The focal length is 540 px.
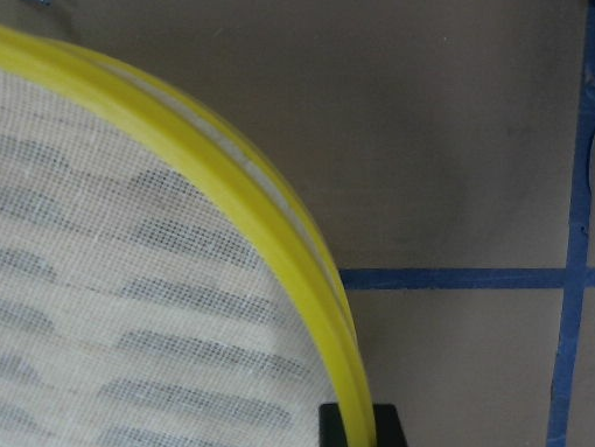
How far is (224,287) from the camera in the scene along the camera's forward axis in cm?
14.4

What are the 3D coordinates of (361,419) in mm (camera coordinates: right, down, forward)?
(15, 45, 124)

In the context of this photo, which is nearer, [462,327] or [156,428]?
[156,428]

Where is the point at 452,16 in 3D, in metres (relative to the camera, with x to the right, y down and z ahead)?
(0.067, -0.089, 0.235)

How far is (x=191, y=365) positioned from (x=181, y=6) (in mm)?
155

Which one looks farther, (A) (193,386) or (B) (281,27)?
(B) (281,27)

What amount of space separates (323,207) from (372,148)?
3.4cm

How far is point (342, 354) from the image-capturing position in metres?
0.12

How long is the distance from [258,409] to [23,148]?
0.302 ft

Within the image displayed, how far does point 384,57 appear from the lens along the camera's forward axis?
0.24 m

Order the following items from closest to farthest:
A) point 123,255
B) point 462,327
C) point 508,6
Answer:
point 123,255 < point 508,6 < point 462,327

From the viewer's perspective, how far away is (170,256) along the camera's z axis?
144 millimetres

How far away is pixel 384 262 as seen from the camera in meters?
0.25

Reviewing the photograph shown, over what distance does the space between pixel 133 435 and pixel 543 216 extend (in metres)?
0.20

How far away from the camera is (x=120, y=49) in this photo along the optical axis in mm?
235

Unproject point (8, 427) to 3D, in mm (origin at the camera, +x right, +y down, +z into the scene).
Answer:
(-86, 61, 162)

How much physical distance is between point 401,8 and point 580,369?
19.1cm

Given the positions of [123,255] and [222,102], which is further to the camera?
[222,102]

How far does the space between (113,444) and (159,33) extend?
16.3 cm

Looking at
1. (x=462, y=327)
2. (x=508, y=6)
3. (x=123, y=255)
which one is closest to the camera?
(x=123, y=255)

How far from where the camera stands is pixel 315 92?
239 millimetres

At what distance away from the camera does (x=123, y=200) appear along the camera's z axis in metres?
0.14

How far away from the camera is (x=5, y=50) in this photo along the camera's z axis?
0.11m
